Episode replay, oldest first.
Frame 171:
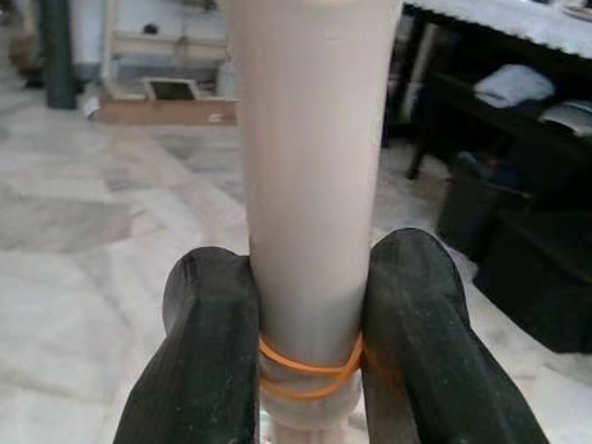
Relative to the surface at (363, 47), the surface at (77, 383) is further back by 90.2 cm.
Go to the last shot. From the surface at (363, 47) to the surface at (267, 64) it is 1.2 cm.
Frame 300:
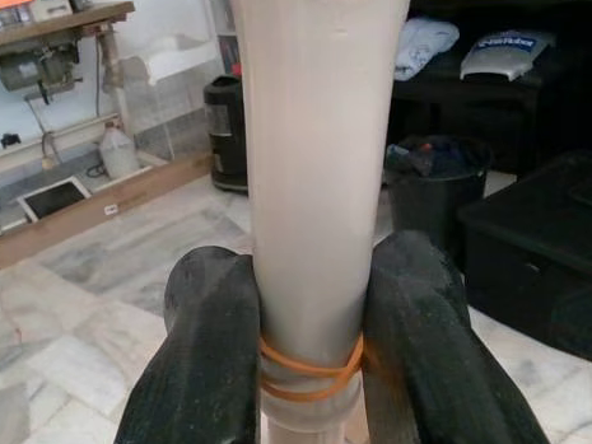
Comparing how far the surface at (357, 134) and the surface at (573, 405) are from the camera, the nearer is the surface at (357, 134).
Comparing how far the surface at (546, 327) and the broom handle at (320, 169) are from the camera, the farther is the surface at (546, 327).
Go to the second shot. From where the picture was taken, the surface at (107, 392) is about 112.3 cm away.
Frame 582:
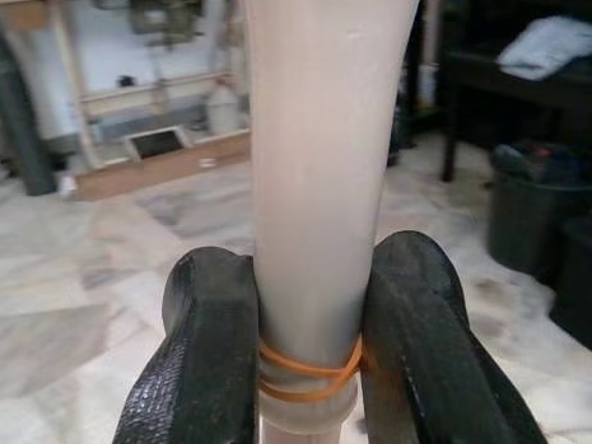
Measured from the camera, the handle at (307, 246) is 7.9 cm away.
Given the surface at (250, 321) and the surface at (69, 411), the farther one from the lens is the surface at (69, 411).
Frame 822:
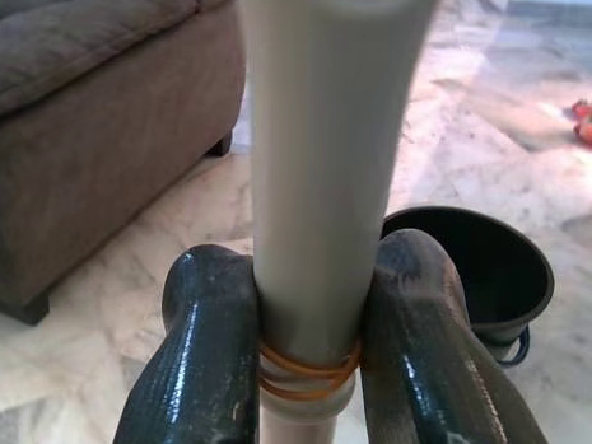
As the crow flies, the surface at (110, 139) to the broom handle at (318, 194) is 100.5 cm.
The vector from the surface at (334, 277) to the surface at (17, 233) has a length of 92.4 cm.
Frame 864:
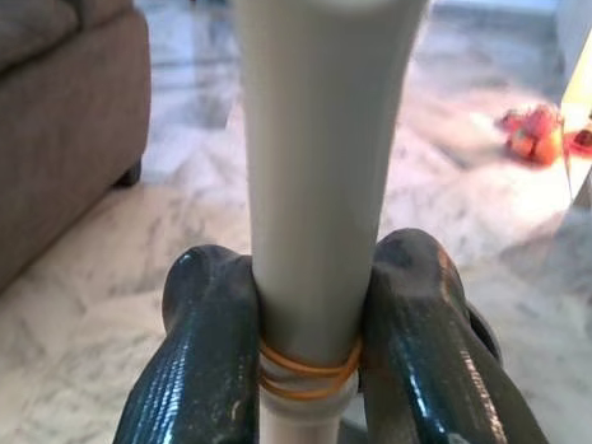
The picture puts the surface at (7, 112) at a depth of 84.7 cm.
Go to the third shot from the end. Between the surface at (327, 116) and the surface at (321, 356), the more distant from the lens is the surface at (321, 356).
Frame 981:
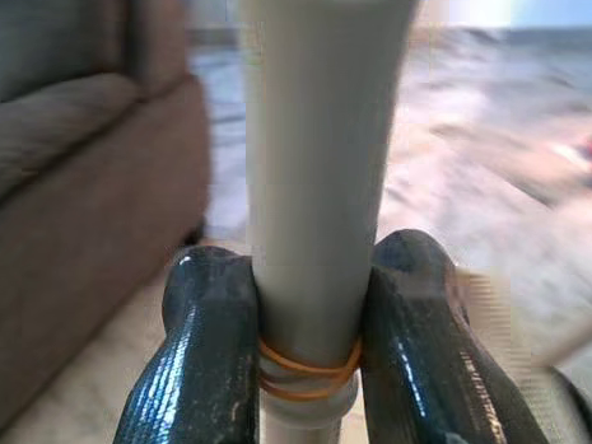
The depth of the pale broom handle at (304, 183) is 7.1 cm.
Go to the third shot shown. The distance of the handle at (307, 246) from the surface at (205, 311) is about 1.8 cm.
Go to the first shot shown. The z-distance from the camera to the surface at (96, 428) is 89.8 cm.
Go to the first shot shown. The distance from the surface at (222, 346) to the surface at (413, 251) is 4.2 cm.
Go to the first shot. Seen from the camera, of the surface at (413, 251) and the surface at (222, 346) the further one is the surface at (413, 251).
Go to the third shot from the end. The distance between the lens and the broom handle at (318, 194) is 7.2 cm.
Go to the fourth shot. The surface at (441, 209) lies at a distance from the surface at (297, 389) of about 85.3 cm.
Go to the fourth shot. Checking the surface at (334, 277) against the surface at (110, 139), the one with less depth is the surface at (334, 277).
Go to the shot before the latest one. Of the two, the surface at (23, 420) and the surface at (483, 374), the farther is the surface at (23, 420).
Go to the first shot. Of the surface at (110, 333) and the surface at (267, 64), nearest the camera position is the surface at (267, 64).
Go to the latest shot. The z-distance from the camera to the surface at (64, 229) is 87.4 cm.
